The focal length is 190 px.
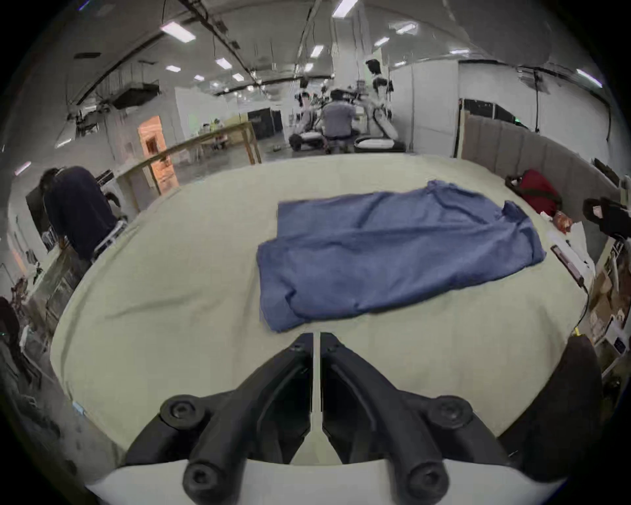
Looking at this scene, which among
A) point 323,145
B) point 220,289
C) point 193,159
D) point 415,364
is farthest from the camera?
point 193,159

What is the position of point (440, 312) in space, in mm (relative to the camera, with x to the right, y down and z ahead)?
(160, 76, 198)

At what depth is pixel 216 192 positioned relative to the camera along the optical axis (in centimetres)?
62.4

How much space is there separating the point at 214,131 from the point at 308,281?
1.773 m

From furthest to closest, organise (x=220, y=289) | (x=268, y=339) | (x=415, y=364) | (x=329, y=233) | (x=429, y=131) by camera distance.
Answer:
(x=429, y=131) → (x=329, y=233) → (x=220, y=289) → (x=268, y=339) → (x=415, y=364)

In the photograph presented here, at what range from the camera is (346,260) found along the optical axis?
27.0 cm

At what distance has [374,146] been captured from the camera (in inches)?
83.16

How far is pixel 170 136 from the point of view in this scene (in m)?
4.198

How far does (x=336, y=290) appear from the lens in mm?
235

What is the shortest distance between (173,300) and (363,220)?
37.6 centimetres

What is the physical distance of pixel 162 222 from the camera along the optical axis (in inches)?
19.61

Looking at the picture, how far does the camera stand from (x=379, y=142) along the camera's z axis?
6.906 ft

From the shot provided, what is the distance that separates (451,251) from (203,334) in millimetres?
397

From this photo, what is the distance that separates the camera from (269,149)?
3.978 metres

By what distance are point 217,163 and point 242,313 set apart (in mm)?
5300

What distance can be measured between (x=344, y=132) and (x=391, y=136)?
80.0 centimetres

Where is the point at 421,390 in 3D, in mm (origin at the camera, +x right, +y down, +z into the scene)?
(106, 138, 135)

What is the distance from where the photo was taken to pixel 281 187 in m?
0.563

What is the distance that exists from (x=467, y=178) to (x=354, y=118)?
8.785 ft

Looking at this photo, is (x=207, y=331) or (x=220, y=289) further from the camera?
(x=220, y=289)

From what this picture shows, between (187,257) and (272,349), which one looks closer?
(272,349)

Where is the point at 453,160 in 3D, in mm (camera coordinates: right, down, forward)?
(877, -591, 885)

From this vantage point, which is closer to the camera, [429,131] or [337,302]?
[337,302]
